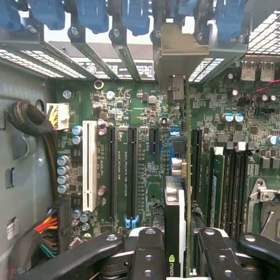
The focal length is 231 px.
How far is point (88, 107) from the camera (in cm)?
22.2
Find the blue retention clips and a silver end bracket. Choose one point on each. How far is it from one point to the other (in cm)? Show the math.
Blue retention clips: pixel (92, 15), depth ≈ 9.9 cm
Silver end bracket: pixel (179, 55), depth ≈ 11.4 cm
Gap across the image ≈ 4.0 cm
Depth gap = 11.4 − 9.9 = 1.5 cm
Total distance = √(gap across the image² + depth gap²) = √(4.0² + 1.5²) = 4.3 cm
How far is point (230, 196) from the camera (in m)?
0.23
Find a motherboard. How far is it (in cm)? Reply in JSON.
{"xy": [136, 117], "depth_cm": 22.4}
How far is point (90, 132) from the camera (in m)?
0.21
